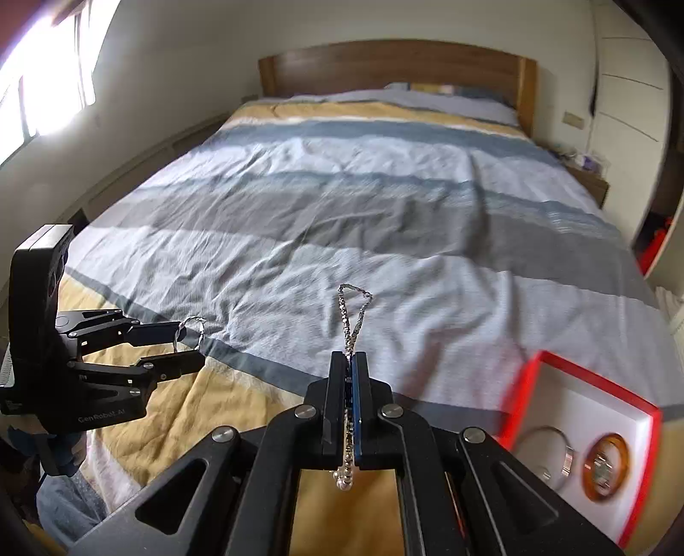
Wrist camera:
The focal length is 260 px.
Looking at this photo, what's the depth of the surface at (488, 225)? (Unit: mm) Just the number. 371
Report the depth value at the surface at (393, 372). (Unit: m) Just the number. 0.226
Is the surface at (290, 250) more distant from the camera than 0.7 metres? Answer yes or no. no
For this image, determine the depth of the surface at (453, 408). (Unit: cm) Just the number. 20.1
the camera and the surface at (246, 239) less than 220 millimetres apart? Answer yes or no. no
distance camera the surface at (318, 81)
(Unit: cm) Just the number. 134.6
